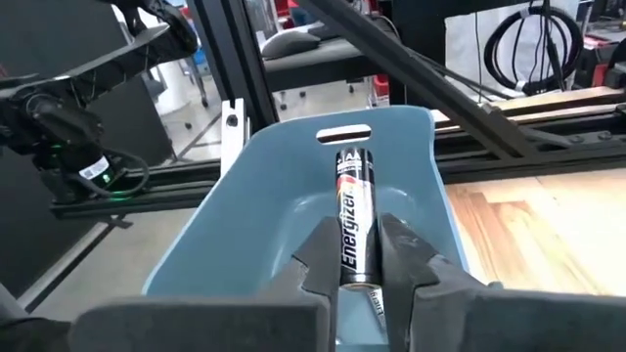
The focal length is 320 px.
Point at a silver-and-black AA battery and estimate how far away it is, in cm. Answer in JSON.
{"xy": [362, 273], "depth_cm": 8.6}
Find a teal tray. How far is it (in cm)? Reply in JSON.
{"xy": [268, 201], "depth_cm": 26.2}
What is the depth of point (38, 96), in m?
0.301
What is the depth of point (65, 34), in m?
1.799
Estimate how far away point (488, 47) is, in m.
1.058
